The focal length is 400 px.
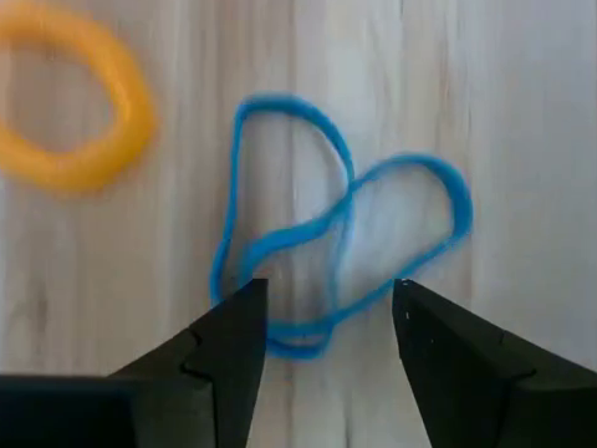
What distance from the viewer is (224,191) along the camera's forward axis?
4.60 inches

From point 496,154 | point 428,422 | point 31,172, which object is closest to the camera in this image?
point 428,422

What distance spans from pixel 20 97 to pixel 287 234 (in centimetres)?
8.4

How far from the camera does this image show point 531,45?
132mm

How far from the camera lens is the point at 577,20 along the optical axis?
0.442ft

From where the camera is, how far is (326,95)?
12.2 centimetres

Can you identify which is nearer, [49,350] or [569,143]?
[49,350]

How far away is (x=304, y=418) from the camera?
11.6 cm

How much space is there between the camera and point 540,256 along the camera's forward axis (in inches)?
5.05

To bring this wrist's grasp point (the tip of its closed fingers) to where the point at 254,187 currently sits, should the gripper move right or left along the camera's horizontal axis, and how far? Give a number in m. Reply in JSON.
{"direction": "left", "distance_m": 0.022}

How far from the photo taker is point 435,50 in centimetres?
12.8

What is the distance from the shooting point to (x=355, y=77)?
124 millimetres

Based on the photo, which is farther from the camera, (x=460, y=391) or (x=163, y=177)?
(x=163, y=177)

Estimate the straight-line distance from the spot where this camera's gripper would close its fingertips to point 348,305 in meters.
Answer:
0.01

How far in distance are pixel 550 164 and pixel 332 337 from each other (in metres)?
0.09

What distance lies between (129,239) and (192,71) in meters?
0.05

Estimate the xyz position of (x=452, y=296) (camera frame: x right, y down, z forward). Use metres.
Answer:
(0.047, 0.022, 0.124)

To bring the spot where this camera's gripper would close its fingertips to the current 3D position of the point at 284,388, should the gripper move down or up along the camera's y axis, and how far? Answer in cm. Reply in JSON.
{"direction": "down", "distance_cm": 2.9}

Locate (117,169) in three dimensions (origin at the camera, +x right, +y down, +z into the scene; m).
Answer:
(-0.050, -0.015, 0.111)

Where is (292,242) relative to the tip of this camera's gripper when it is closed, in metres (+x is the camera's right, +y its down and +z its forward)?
(-0.011, -0.014, 0.008)

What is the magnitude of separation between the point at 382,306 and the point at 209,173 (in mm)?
64

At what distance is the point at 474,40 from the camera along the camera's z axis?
0.425 feet

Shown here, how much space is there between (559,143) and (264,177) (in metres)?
0.10

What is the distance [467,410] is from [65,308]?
0.10 metres

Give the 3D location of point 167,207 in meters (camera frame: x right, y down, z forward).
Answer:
(-0.037, -0.005, 0.115)

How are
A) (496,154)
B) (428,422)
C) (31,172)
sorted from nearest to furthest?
1. (428,422)
2. (31,172)
3. (496,154)
